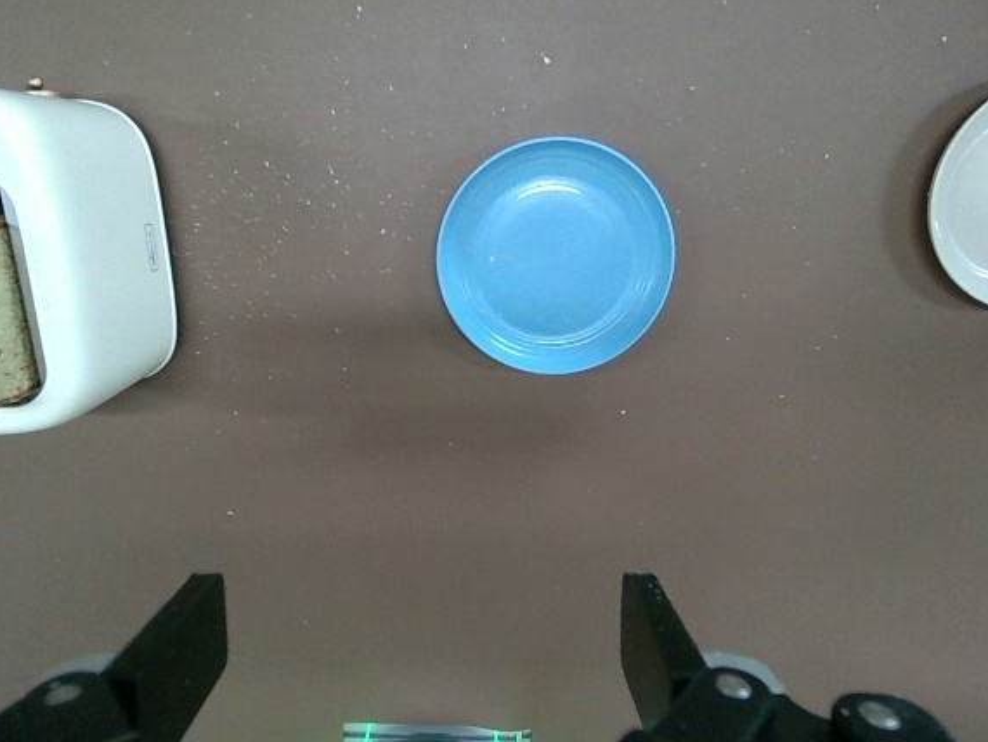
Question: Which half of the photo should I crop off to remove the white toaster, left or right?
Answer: Left.

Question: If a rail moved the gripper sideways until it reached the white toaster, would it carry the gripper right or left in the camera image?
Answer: Left.

